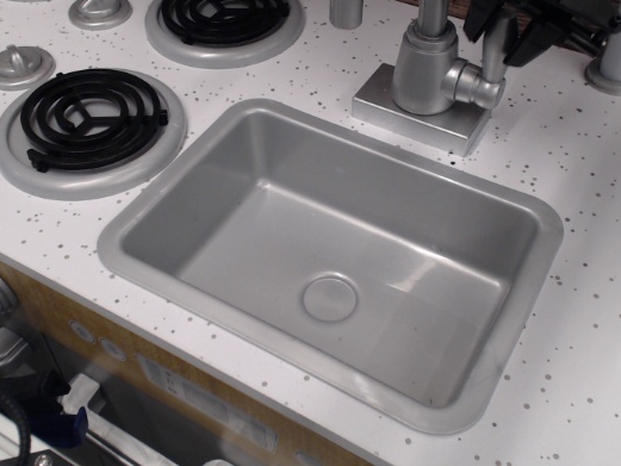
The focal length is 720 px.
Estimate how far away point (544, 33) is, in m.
0.421
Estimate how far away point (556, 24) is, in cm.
41.5
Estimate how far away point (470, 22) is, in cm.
44.6
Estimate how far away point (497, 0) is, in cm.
42.0
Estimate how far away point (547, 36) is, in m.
0.421
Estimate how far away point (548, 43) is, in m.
0.424
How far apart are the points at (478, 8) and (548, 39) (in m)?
0.045
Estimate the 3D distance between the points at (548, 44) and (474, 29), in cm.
4.7
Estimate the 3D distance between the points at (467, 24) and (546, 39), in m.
0.050
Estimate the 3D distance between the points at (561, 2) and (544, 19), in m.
0.019
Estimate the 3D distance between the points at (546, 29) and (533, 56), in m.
0.025
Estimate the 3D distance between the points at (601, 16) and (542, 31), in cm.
3.2
